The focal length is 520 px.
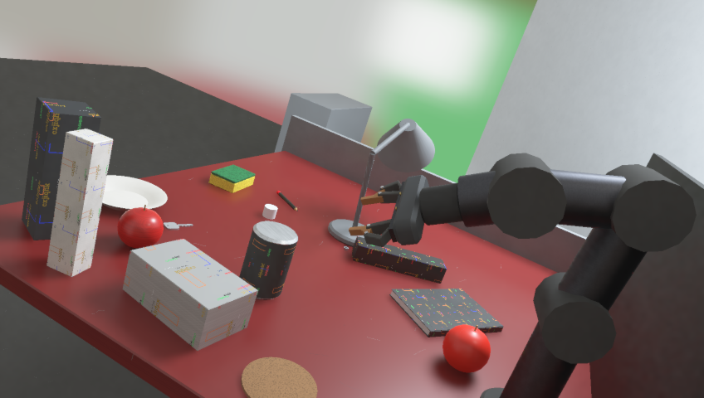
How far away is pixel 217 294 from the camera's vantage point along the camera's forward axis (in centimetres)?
69.2

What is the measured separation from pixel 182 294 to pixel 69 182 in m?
0.22

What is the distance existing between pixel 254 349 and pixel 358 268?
375mm

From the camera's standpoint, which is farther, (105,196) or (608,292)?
(105,196)

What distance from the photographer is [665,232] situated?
22.34 inches

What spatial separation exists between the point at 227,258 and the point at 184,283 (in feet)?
0.76

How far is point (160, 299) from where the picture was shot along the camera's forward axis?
0.70 metres

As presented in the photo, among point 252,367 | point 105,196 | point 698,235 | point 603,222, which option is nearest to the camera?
point 603,222

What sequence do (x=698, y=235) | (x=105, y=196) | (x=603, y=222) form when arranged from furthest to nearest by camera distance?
(x=105, y=196)
(x=698, y=235)
(x=603, y=222)

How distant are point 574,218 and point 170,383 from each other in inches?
20.15

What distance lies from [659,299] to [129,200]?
36.56 inches

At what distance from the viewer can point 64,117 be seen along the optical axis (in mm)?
737

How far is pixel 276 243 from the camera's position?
2.615 feet

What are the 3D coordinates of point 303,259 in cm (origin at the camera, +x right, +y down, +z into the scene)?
(-9.5, 11.8, 101.4)

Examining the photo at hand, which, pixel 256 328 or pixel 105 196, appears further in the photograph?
pixel 105 196

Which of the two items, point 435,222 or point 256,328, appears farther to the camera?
point 256,328

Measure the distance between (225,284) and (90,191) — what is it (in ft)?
0.73

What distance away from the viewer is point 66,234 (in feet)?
2.35

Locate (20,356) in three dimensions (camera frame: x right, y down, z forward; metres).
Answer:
(-1.101, 0.522, 1.719)

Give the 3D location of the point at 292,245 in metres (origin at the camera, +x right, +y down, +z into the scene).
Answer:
(-0.094, 0.073, 0.815)

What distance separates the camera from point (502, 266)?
4.360 ft

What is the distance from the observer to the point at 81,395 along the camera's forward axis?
1.65 meters

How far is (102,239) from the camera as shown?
85.2 cm
